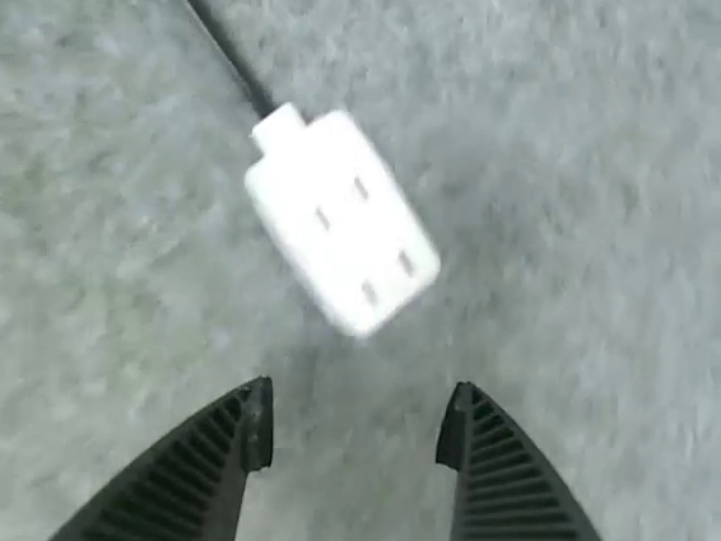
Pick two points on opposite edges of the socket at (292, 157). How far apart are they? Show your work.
Physical size ≈ 3.3 cm
Opposite edges: (246, 189), (351, 117)
Size in pixels = √((351 − 246)² + (189 − 117)²) = 127 px
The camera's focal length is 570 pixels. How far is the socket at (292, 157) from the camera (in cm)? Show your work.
Depth = focal length × physical size / size in pixels = 570 × 3.3 / 127 = 14.8 cm
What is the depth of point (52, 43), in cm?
13.2
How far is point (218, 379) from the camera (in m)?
0.153
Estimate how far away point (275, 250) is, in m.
0.156
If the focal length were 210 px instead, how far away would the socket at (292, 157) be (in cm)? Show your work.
Depth = focal length × physical size / size in pixels = 210 × 3.3 / 127 = 5.5 cm
